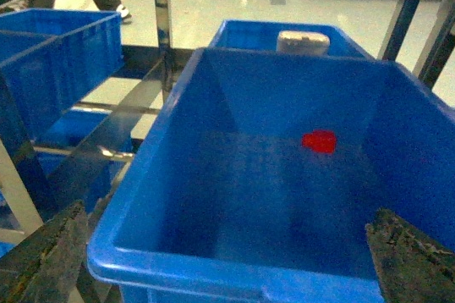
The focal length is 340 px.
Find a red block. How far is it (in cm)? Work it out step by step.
Location: (319, 140)
Opposite edges: (319, 129), (319, 152)
Apparent size = 152 - 129 = 23 px
Physical size: about 4.5 cm
Distance = focal length * physical size / apparent size = 340 * 4.5 / 23 = 66.5 cm
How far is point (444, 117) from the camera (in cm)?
41.8
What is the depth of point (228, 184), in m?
0.56
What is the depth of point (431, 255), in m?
0.08
